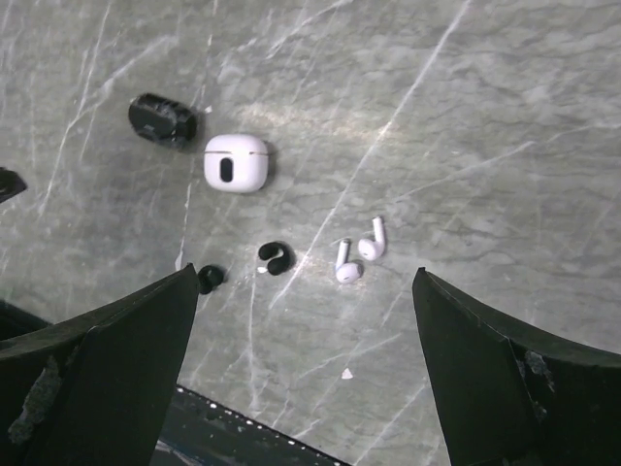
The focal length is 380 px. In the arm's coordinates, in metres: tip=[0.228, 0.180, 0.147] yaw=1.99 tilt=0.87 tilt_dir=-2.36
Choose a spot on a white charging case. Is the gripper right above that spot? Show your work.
White charging case: pixel (236, 157)
Spot straight below the gripper: (386, 243)
Offset right in the picture ≈ -0.110 m
Offset up in the picture ≈ 0.063 m
Picture right, in the arm's axes = (cos(yaw), sin(yaw)) = (cos(1.99), sin(1.99)) = (-0.407, 0.913)
Picture up, in the arm's axes = (-sin(yaw), cos(yaw)) = (-0.913, -0.407)
Move = offset right × picture right + offset up × picture up = -0.110 × (-0.407, 0.913) + 0.063 × (-0.913, -0.407) = (-0.013, -0.126) m
New position = tip + move = (0.228, 0.180) + (-0.013, -0.126) = (0.215, 0.054) m
Distance to move = √((-0.013)² + (-0.126)²) = 0.127 m
Lined up (within 0.02 m)? 0.127 ≥ 0.02, so no
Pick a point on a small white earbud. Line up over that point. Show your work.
Small white earbud: pixel (372, 249)
Spot straight below the gripper: (386, 243)
Offset right in the picture ≈ -0.008 m
Offset up in the picture ≈ -0.004 m
Picture right, in the arm's axes = (cos(yaw), sin(yaw)) = (cos(1.99), sin(1.99)) = (-0.407, 0.913)
Picture up, in the arm's axes = (-sin(yaw), cos(yaw)) = (-0.913, -0.407)
Move = offset right × picture right + offset up × picture up = -0.008 × (-0.407, 0.913) + (-0.004) × (-0.913, -0.407) = (0.007, -0.006) m
New position = tip + move = (0.228, 0.180) + (0.007, -0.006) = (0.235, 0.174) m
Distance to move = √(0.007² + (-0.006)²) = 0.009 m
Lined up before the move (within 0.02 m)? 0.009 < 0.02, so yes
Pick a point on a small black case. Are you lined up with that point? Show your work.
Small black case: pixel (160, 120)
Spot straight below the gripper: (386, 243)
Offset right in the picture ≈ -0.182 m
Offset up in the picture ≈ 0.096 m
Picture right, in the arm's axes = (cos(yaw), sin(yaw)) = (cos(1.99), sin(1.99)) = (-0.407, 0.913)
Picture up, in the arm's axes = (-sin(yaw), cos(yaw)) = (-0.913, -0.407)
Move = offset right × picture right + offset up × picture up = -0.182 × (-0.407, 0.913) + 0.096 × (-0.913, -0.407) = (-0.014, -0.205) m
New position = tip + move = (0.228, 0.180) + (-0.014, -0.205) = (0.214, -0.025) m
Distance to move = √((-0.014)² + (-0.205)²) = 0.205 m
Lined up (within 0.02 m)? 0.205 ≥ 0.02, so no
